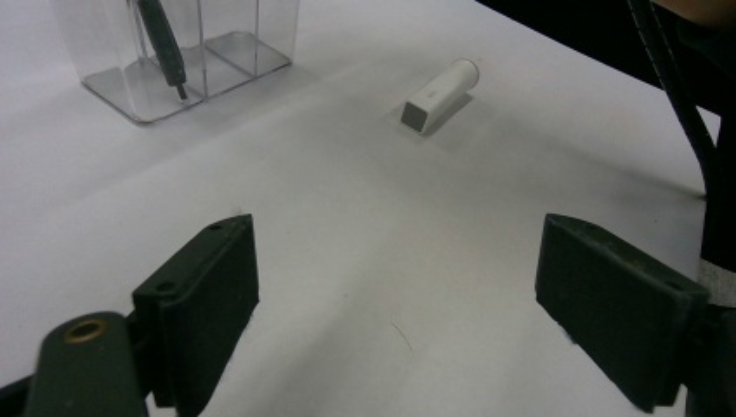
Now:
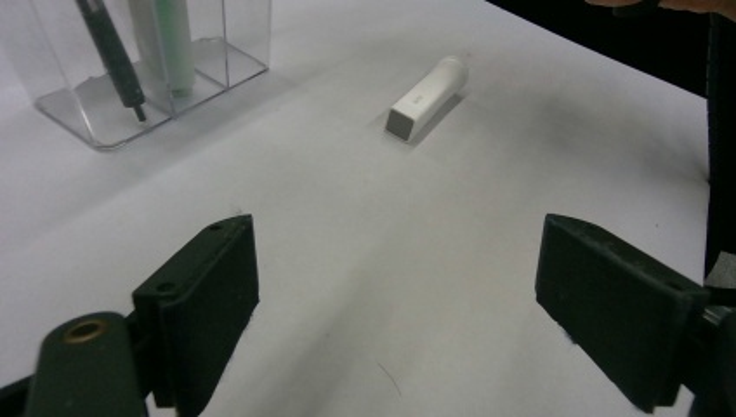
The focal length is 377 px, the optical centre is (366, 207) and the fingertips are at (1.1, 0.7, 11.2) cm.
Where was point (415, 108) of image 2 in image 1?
[429, 102]
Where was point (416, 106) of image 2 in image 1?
[430, 100]
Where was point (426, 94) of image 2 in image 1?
[439, 90]
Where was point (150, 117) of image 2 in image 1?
[189, 96]
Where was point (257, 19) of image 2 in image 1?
[284, 18]
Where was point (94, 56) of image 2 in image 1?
[144, 37]
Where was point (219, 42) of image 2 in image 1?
[249, 36]
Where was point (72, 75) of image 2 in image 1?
[123, 54]
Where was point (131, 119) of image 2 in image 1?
[173, 96]
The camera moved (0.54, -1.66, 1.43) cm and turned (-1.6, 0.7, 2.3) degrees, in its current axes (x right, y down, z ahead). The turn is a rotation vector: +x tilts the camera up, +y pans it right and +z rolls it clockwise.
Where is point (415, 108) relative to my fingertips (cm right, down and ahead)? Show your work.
Same point in image 1: (429, 102)
Lens distortion: small
With the camera's turn undone = (429, 102) rotated by (1.6, -0.7, -2.3) degrees = (420, 88)
Disparity in y = 88 − 108 = -20 px
Pixels from centre = 88 − 207 = -119 px
Depth = (focal length × move down − pixels from centre × move ahead) / disparity = (377 × (-1.66) − (-119) × 1.43) / (-20) = (-625.82 − (-170.17)) / (-20) = -455.65 / (-20) = 22.8 cm
Right of the camera = (x − centre x) × depth / focal length = (415 − 366) × 22.8 / 377 = 3.0 cm
Down from the camera = (y − centre y) × depth / focal length = (108 − 207) × 22.8 / 377 = -6.0 cm
Offset = (right, down, depth) − fingertips = (3.0, -6.0, 22.8) − (1.1, 0.7, 11.2) = (1.9, -6.7, 11.6) cm
Would closing now pinch that exact spot? no
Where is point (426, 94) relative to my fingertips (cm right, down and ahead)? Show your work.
Same point in image 1: (439, 90)
Lens distortion: small
With the camera's turn undone = (439, 90) rotated by (1.6, -0.7, -2.3) degrees = (430, 76)
Disparity in y = 76 − 94 = -18 px
Pixels from centre = 76 − 207 = -131 px
Depth = (focal length × move down − pixels from centre × move ahead) / disparity = (377 × (-1.66) − (-131) × 1.43) / (-18) = (-625.82 − (-187.33)) / (-18) = -438.49 / (-18) = 24.4 cm
Right of the camera = (x − centre x) × depth / focal length = (426 − 366) × 24.4 / 377 = 3.9 cm
Down from the camera = (y − centre y) × depth / focal length = (94 − 207) × 24.4 / 377 = -7.3 cm
Offset = (right, down, depth) − fingertips = (3.9, -7.3, 24.4) − (1.1, 0.7, 11.2) = (2.8, -8.0, 13.2) cm
Would closing now pinch that exact spot? no
